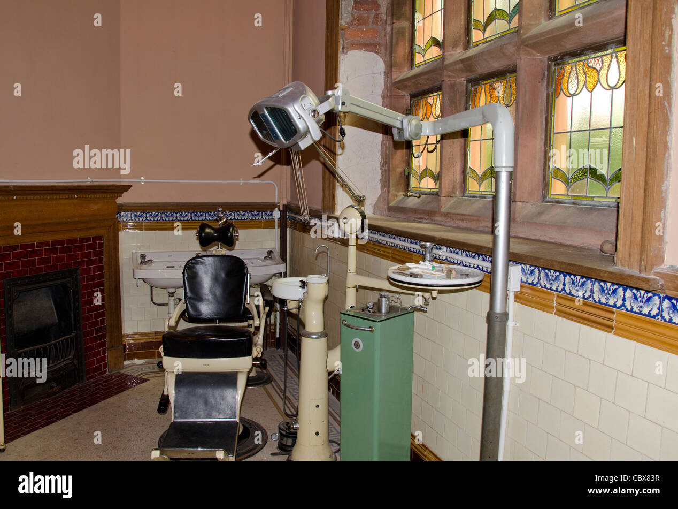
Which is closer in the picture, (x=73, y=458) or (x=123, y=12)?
(x=73, y=458)

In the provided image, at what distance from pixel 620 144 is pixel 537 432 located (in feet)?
3.88

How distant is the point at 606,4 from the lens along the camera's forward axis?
2215mm

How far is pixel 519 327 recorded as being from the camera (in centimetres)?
222

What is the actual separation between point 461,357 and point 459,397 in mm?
191

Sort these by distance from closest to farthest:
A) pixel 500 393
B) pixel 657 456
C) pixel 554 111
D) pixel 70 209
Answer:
pixel 657 456, pixel 500 393, pixel 554 111, pixel 70 209

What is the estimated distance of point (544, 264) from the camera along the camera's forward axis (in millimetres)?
2027

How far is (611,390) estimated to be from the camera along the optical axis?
179 cm

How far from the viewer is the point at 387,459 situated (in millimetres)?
2764

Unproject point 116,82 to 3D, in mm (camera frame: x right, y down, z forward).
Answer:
(-1820, -1406, 4594)

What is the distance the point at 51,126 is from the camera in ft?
13.6

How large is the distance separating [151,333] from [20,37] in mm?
2507

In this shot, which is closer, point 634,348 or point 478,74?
point 634,348

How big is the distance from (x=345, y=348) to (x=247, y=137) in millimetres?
2912

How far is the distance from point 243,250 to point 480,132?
2.68 meters

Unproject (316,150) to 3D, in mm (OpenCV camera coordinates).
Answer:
(-185, -849, 4566)

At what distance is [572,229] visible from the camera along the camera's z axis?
7.70 ft

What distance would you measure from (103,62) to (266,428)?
10.2ft

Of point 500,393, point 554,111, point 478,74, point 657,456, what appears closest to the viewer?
point 657,456

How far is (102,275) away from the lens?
458 cm

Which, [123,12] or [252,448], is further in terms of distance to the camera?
[123,12]

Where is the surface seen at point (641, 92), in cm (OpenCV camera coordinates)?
(90, -48, 167)

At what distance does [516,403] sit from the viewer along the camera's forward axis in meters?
2.25
